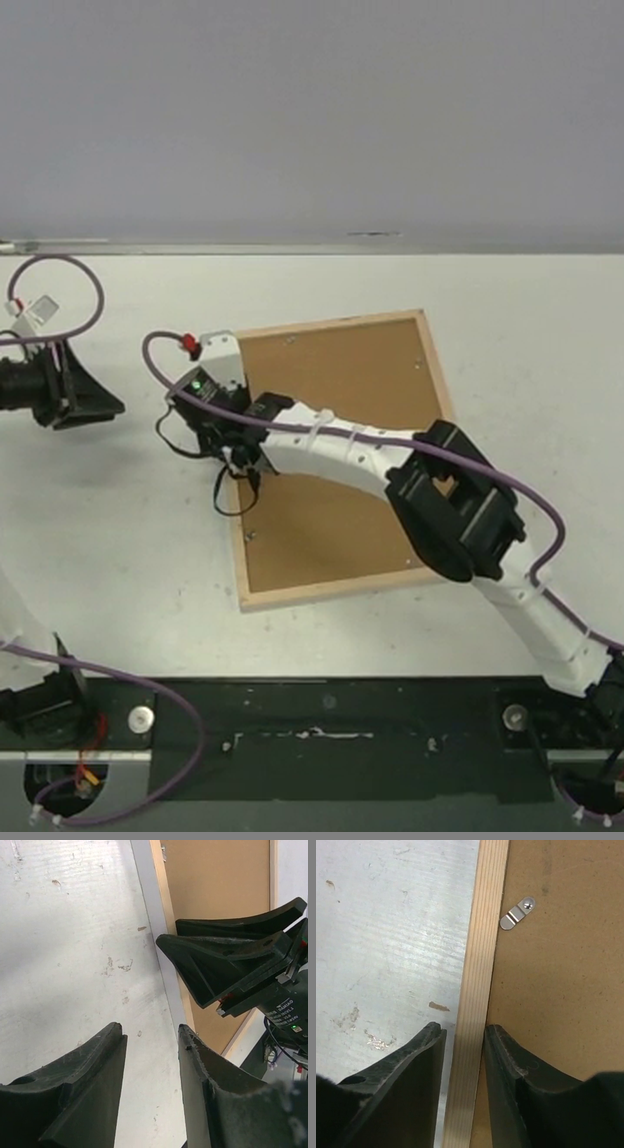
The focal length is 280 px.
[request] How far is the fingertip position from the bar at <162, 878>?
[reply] Approx. 0.163 meters.
